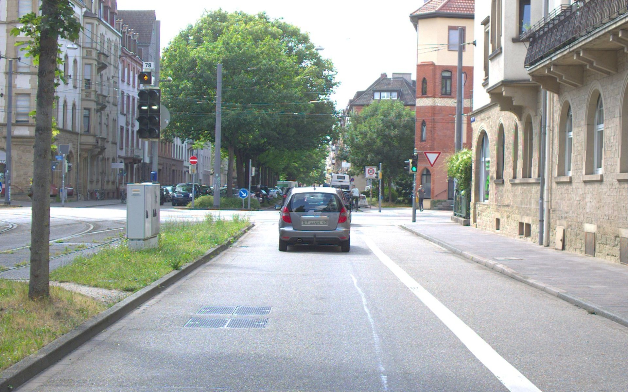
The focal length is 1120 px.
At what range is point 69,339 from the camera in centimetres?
1050

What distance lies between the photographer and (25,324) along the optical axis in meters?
11.0

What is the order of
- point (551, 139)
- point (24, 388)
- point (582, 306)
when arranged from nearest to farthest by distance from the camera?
point (24, 388) → point (582, 306) → point (551, 139)

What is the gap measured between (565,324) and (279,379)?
5.47 metres

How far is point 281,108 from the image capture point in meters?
78.1

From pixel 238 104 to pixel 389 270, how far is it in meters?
56.7

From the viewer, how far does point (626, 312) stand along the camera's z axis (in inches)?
569

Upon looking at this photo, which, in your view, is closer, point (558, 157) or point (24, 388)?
point (24, 388)

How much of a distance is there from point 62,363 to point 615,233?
658 inches

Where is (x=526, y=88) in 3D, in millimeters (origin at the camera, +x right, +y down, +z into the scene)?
(6102, -2926, 31827)

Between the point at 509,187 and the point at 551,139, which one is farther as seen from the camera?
the point at 509,187

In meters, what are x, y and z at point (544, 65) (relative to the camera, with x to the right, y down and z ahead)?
(5.85, -3.17, 28.22)

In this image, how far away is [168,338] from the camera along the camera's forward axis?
1128 centimetres

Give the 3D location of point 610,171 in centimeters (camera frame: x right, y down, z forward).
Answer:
(677, -47, 2539)

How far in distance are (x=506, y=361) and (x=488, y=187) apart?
34249 millimetres

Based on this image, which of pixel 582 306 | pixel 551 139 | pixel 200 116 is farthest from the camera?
pixel 200 116

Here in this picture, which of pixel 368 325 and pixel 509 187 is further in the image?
pixel 509 187

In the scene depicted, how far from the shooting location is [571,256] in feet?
85.2

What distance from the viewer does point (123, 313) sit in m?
12.7

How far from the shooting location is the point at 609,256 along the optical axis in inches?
958

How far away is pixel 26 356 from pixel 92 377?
68 centimetres

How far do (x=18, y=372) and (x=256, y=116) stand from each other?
6786 cm

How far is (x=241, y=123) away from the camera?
75.7 m
